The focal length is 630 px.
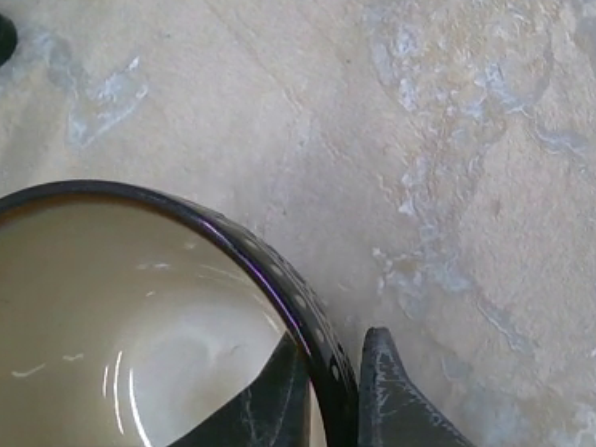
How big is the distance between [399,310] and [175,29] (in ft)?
0.41

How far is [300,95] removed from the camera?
0.21 meters

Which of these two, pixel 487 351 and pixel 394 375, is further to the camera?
pixel 487 351

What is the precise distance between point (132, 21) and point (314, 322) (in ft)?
0.50

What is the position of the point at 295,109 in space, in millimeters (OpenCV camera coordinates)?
(0, -38, 210)

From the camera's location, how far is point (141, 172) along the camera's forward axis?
21.7 cm

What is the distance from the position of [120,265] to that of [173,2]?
111mm

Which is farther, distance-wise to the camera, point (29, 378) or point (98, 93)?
point (98, 93)

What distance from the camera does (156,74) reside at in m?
0.22

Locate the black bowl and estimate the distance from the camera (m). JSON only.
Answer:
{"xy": [66, 343], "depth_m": 0.172}

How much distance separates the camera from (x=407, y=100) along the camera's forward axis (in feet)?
0.66

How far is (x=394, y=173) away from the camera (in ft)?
0.65

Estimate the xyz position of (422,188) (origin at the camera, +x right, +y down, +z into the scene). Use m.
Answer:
(0.039, -0.011, 0.194)

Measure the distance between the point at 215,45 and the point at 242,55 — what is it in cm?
1.1

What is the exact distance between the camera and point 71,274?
0.16m

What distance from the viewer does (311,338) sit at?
0.12 meters

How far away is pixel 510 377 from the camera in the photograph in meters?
0.17

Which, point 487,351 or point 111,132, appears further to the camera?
point 111,132
